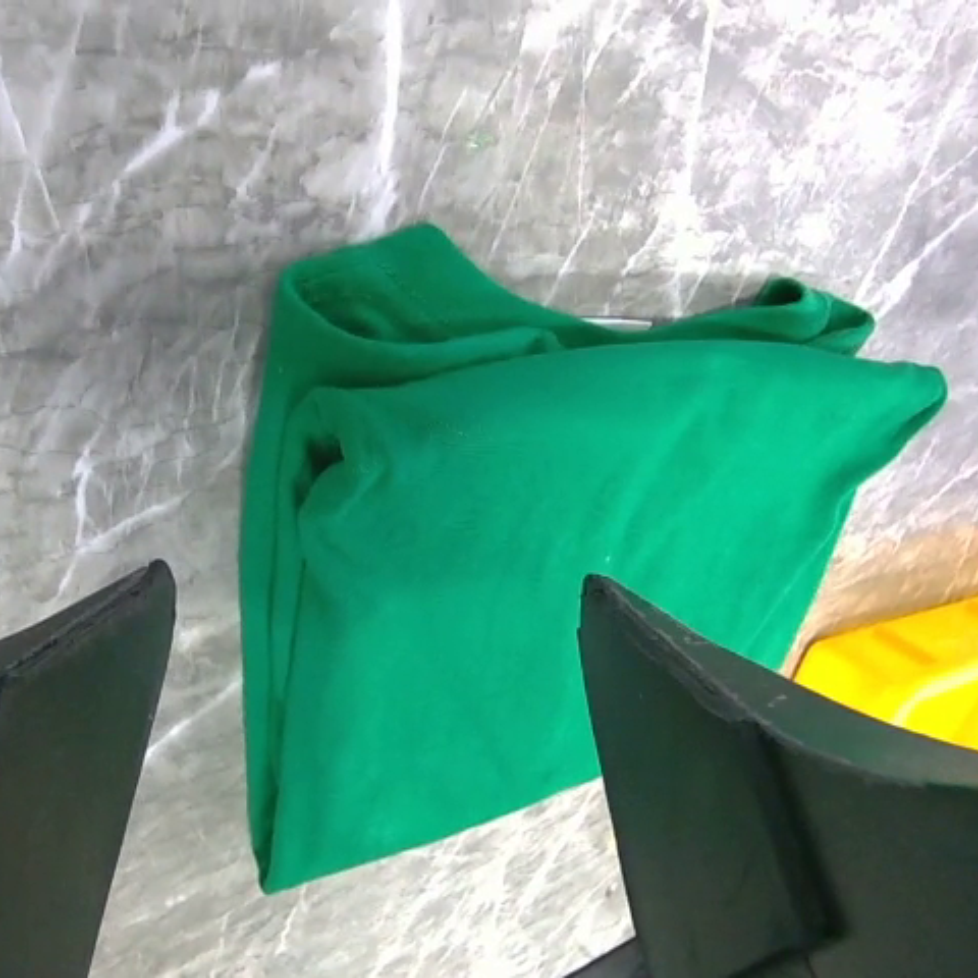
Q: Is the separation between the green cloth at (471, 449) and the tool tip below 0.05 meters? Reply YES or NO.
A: NO
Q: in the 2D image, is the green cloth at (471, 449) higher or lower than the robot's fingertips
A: higher
